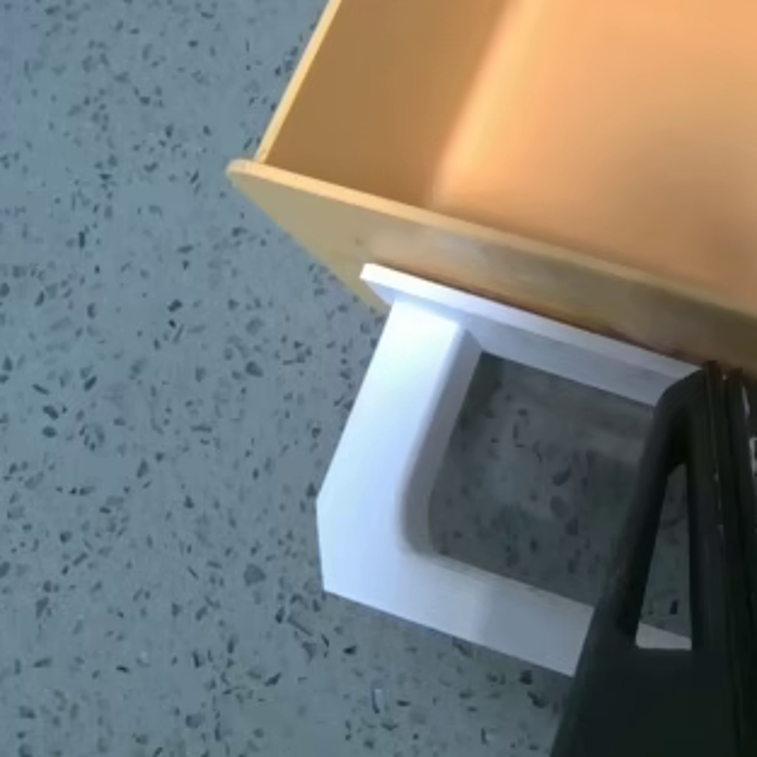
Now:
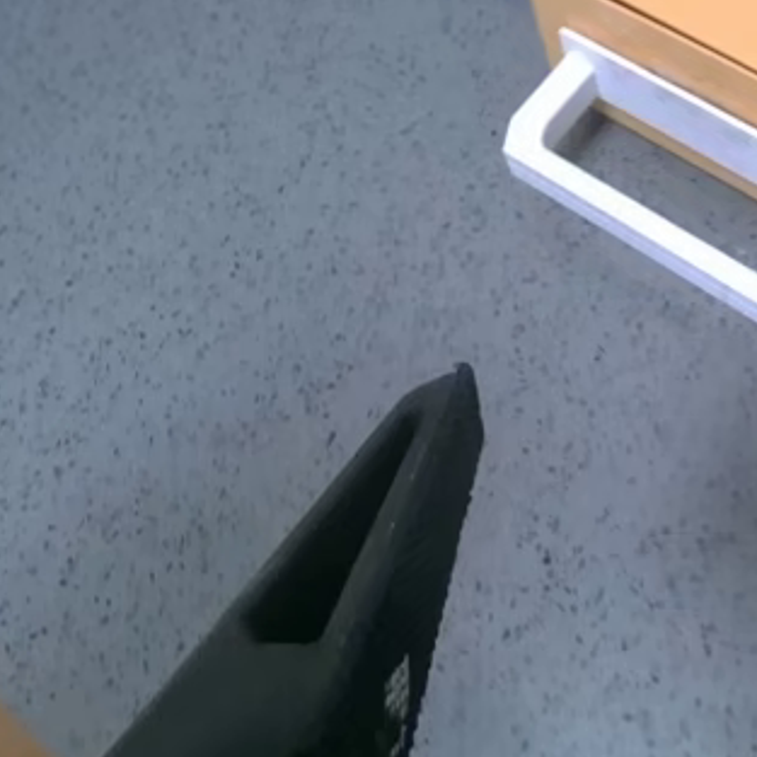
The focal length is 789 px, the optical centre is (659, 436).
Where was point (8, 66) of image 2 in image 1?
out of view
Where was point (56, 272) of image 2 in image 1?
out of view
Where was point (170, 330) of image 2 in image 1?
out of view
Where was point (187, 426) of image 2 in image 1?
out of view
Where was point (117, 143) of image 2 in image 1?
out of view
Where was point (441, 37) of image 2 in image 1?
out of view
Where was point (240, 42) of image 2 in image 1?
out of view
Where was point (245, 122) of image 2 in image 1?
out of view
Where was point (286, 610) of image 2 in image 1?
on the gripper
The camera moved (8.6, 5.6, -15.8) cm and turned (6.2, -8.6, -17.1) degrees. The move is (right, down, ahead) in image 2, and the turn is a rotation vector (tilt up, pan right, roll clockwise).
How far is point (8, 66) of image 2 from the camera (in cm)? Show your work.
Match in image 1: out of view, so can't triangulate
Depth ≈ 40.6 cm
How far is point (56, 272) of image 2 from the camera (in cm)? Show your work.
Match in image 1: out of view, so can't triangulate
Depth ≈ 36.5 cm
